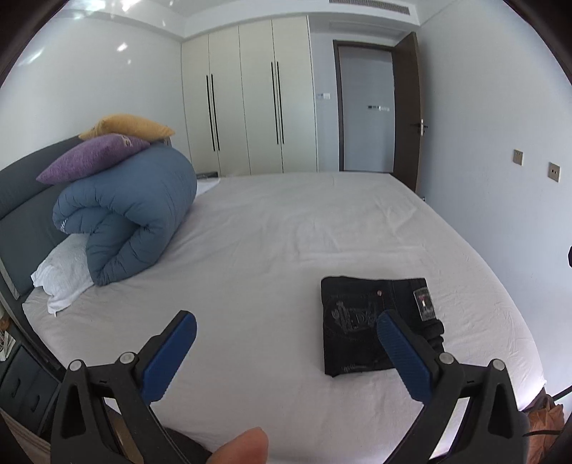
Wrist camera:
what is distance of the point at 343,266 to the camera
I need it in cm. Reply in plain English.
In this image, the depth of the point at 343,266 is roughly 62.2 cm.
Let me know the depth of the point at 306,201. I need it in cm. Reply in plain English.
The camera is separated from the point at 306,201 by 112.2 cm.
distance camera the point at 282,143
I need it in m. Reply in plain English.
In camera coordinates, the point at 282,143 has a depth of 2.695 m.
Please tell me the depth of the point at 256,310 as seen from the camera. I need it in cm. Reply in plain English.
The z-distance from the camera to the point at 256,310 is 50.0 cm.
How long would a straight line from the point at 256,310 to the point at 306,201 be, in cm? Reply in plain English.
From the point at 256,310 to the point at 306,201 it is 75.2 cm.
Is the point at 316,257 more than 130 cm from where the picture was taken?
Nope
